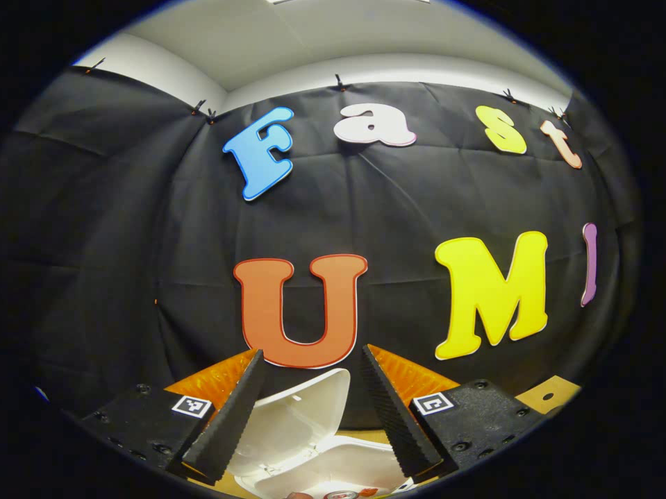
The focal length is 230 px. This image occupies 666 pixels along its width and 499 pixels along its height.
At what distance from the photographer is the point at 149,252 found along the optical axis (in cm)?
44.0

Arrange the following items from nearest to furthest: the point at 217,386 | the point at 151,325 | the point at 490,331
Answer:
the point at 217,386 < the point at 490,331 < the point at 151,325

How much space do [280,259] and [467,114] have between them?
2.437 ft

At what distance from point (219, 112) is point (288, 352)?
103.7cm

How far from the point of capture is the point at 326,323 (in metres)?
0.424

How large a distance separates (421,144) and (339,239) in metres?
0.359

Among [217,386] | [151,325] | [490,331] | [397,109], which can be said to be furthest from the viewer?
[397,109]

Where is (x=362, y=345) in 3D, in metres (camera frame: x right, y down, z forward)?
(0.061, 0.217, 0.405)

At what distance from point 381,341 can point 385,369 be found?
1.084 feet

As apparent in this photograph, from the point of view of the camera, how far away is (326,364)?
1.320ft

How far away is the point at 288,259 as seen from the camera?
47.4 cm

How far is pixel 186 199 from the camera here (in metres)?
0.513

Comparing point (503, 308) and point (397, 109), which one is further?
point (397, 109)

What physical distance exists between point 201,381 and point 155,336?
1.771 feet

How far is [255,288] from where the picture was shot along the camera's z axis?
462mm

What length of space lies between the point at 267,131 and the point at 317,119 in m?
0.158

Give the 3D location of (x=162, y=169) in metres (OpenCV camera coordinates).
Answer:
(-0.504, -0.279, 0.480)

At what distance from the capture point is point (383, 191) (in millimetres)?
479

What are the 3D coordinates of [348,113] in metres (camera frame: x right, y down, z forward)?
(0.055, -0.470, 0.557)

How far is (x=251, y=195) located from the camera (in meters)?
0.532

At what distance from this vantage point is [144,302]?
39.6 cm

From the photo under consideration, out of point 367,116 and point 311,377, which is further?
point 367,116

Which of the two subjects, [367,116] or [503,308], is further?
[367,116]
